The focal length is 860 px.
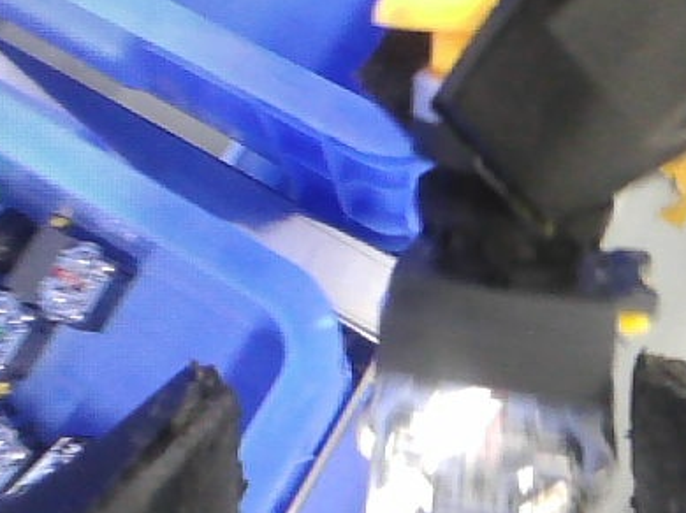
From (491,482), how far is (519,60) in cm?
6.1

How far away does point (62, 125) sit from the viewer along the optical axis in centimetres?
25.5

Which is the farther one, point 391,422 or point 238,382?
point 238,382

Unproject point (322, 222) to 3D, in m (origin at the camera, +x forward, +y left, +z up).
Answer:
(0.410, 0.009, 0.016)

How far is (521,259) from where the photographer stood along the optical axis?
117 mm

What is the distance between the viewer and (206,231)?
24.6 centimetres

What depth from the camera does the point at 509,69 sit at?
0.094 m

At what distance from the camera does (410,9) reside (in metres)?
0.117

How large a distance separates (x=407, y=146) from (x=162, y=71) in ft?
0.375

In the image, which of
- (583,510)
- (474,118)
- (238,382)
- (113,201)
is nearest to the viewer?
(474,118)

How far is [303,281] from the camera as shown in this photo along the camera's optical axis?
0.802 ft

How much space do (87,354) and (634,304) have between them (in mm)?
334

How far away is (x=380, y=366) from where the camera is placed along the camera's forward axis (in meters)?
0.123

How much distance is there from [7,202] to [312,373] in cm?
22.3

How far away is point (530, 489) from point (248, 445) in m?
0.134

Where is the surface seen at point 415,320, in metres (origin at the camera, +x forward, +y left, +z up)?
(0.120, -0.010, -0.009)

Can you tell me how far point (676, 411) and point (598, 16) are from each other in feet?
0.155

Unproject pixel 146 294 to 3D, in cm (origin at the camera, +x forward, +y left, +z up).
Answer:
(41.1, 9.0, -1.7)

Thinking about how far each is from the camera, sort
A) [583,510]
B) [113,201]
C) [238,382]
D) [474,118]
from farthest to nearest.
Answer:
[238,382], [113,201], [583,510], [474,118]

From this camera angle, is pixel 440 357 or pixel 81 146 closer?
pixel 440 357

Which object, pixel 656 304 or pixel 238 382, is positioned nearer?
pixel 656 304

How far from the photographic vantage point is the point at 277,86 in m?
0.258

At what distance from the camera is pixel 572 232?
113mm
